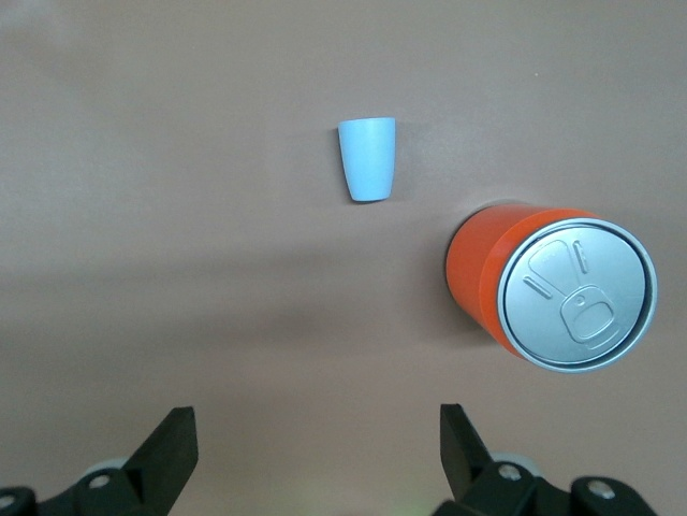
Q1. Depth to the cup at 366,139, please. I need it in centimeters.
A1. ~53.8 centimeters

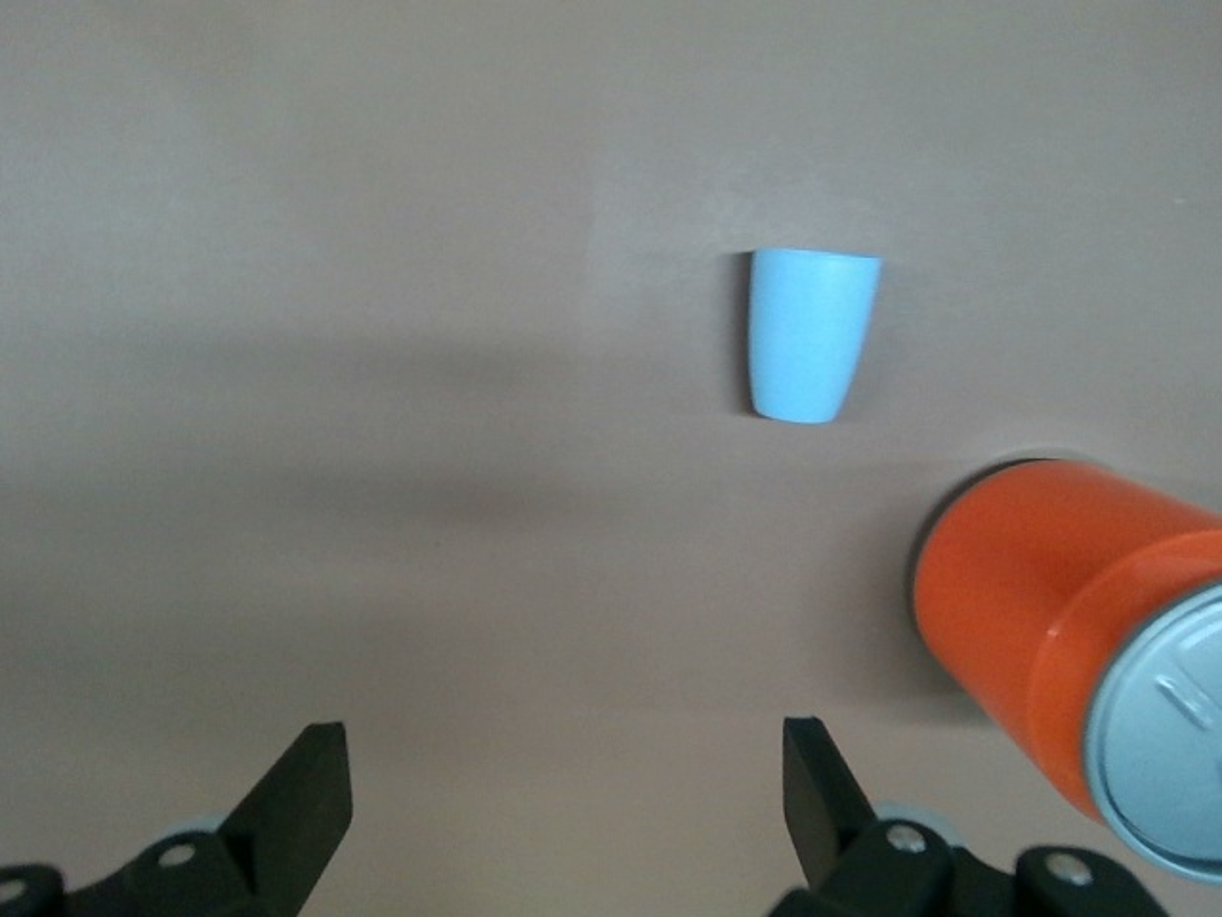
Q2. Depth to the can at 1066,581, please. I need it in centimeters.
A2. ~38.9 centimeters

